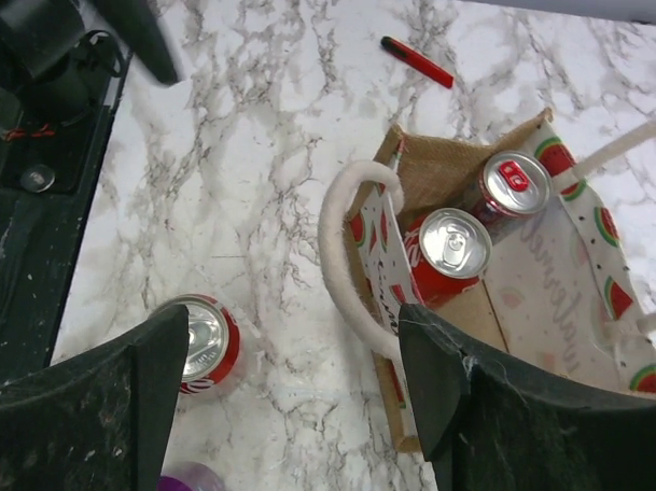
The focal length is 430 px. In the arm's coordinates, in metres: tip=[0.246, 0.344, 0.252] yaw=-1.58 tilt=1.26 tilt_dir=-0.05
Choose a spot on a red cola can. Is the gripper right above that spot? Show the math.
Red cola can: at (448, 246)
Where the gripper would land: (272, 381)
Gap right in the image ≈ 0.119 m
Gap up in the image ≈ 0.080 m
Image right, in the arm's axes = (cos(yaw), sin(yaw)) = (cos(-1.58), sin(-1.58)) = (-0.009, -1.000)
Image up, in the arm's axes = (-sin(yaw), cos(yaw)) = (1.000, -0.009)
Move = gap right * image right + gap up * image up = 0.119 * (-0.009, -1.000) + 0.080 * (1.000, -0.009) = (0.079, -0.120) m
Target = tip + move = (0.246, 0.344) + (0.079, -0.120) = (0.325, 0.224) m
Distance to move = sqrt(0.079^2 + (-0.120)^2) = 0.144 m
Lined up (within 0.02 m)? 0.144 >= 0.02, so no
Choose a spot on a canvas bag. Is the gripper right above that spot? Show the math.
Canvas bag: at (554, 303)
Where the gripper would land: (272, 381)
Gap right in the image ≈ 0.222 m
Gap up in the image ≈ 0.052 m
Image right, in the arm's axes = (cos(yaw), sin(yaw)) = (cos(-1.58), sin(-1.58)) = (-0.009, -1.000)
Image up, in the arm's axes = (-sin(yaw), cos(yaw)) = (1.000, -0.009)
Move = gap right * image right + gap up * image up = 0.222 * (-0.009, -1.000) + 0.052 * (1.000, -0.009) = (0.050, -0.222) m
Target = tip + move = (0.246, 0.344) + (0.050, -0.222) = (0.296, 0.122) m
Distance to move = sqrt(0.050^2 + (-0.222)^2) = 0.228 m
Lined up (within 0.02 m)? 0.228 >= 0.02, so no
